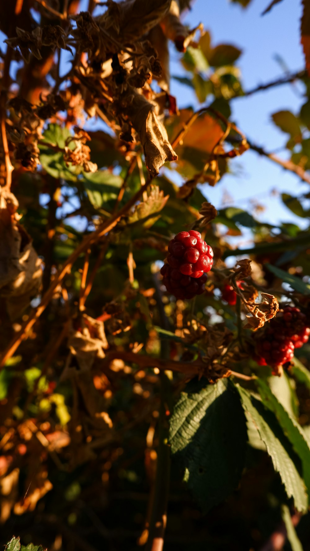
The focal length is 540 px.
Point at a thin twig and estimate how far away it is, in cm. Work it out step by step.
Location: (274, 83)
Edge pixels: (231, 98), (307, 73)
Span in pixels = √((307 - 231)² + (98 - 73)²) = 80 px
Physical span ≈ 4.6 cm
Distance = focal length · physical span / span in pixels = 540 · 4.6 / 80 = 31.1 cm
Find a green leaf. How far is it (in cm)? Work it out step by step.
Location: (209, 439)
Edge pixels: (208, 384), (211, 506)
Span in pixels = √((211 - 208)² + (506 - 384)²) = 122 px
Physical span ≈ 3.7 cm
Distance = focal length · physical span / span in pixels = 540 · 3.7 / 122 = 16.4 cm
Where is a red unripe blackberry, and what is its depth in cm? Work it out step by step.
Location: (187, 265)
Edge pixels: (180, 298), (194, 229)
Span in pixels = √((194 - 180)² + (298 - 229)²) = 70 px
Physical span ≈ 1.9 cm
Distance = focal length · physical span / span in pixels = 540 · 1.9 / 70 = 14.7 cm
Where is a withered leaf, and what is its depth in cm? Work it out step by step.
Location: (150, 134)
Edge pixels: (133, 88), (162, 166)
Span in pixels = √((162 - 133)² + (166 - 88)²) = 83 px
Physical span ≈ 2.2 cm
Distance = focal length · physical span / span in pixels = 540 · 2.2 / 83 = 14.3 cm
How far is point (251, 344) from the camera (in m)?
0.17
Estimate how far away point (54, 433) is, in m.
0.30
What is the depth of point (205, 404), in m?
0.17
